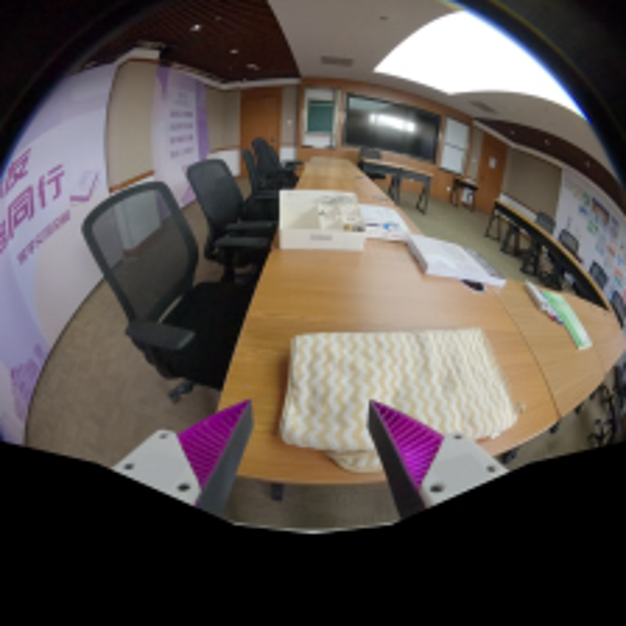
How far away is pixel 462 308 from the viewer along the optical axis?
0.453 metres

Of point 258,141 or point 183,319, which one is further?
point 258,141

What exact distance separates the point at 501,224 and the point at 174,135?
6929 mm

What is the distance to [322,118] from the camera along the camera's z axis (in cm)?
402.0

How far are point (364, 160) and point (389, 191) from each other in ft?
2.358

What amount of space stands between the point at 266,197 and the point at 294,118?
4260 mm

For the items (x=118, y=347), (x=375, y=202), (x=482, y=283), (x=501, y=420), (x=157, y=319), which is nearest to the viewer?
(x=501, y=420)

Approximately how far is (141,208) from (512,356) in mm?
1142

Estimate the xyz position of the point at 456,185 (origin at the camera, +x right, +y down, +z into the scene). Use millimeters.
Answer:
(3596, -3166, 4726)

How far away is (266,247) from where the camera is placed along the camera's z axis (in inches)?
35.92

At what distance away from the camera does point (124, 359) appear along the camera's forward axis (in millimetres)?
1127

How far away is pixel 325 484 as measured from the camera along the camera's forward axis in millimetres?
214

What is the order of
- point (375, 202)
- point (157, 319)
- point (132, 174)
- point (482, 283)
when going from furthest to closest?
point (132, 174), point (375, 202), point (157, 319), point (482, 283)

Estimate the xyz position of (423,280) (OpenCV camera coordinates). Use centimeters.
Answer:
(25.4, -7.2, 52.3)

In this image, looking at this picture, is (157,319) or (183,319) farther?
(183,319)

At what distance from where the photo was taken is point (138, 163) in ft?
5.390

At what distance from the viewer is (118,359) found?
1.119 metres

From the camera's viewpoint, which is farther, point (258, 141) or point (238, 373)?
point (258, 141)

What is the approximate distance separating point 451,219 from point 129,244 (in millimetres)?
4748

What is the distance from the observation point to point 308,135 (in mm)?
4319

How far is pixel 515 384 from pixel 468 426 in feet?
0.574

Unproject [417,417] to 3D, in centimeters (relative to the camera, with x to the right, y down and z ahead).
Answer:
(12.1, 12.2, 24.6)

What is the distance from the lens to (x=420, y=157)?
4.458 metres
